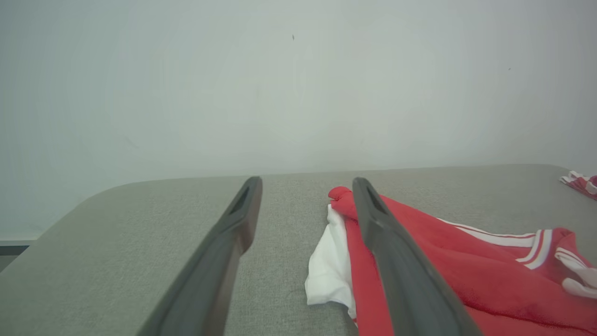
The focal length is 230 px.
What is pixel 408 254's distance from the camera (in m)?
0.068

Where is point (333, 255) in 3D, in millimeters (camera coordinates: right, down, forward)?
(37, 81, 231)

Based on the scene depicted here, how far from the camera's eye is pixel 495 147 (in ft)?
2.122

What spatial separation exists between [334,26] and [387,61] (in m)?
0.149

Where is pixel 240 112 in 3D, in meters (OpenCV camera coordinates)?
(-0.137, -0.158, 0.534)

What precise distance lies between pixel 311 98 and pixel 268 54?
0.136 meters

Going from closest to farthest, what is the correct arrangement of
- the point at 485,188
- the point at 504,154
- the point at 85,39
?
the point at 485,188 < the point at 85,39 < the point at 504,154

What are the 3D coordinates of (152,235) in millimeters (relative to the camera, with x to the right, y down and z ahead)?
(-185, 74, 279)

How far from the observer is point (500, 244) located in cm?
26.6

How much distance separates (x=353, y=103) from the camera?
0.554 m

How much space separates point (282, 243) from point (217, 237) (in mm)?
200

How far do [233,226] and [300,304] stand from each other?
0.162 meters

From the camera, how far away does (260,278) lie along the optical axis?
226 mm

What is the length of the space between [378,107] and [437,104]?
16.2 cm

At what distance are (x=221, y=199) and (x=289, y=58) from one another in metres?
0.349

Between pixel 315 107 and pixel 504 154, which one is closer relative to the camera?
pixel 315 107

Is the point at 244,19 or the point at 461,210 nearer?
the point at 461,210

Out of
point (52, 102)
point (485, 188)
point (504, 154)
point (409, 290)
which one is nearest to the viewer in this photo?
point (409, 290)

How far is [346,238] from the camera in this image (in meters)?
0.245

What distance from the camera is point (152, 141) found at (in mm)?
542

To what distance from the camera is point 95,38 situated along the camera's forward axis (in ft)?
1.430

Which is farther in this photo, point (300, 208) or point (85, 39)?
point (85, 39)

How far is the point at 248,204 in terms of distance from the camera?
0.287 feet
